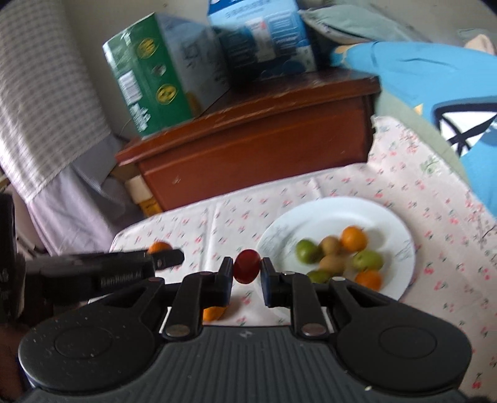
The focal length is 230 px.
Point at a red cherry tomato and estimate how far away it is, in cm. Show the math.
Location: (247, 263)
Edges: (244, 284), (248, 249)
Apparent span = √((248 − 244)² + (284 − 249)²) = 35 px
True span ≈ 2.2 cm
Distance from the camera = focal length × true span / apparent span = 230 × 2.2 / 35 = 14.5 cm
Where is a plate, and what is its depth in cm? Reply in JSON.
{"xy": [320, 219], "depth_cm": 32.4}
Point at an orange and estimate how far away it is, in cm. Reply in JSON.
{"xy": [354, 240], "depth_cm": 24.6}
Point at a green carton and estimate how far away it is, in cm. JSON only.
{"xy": [166, 62], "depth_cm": 28.6}
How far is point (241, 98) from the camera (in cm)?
38.1
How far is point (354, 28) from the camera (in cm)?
30.2
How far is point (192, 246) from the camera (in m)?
0.374
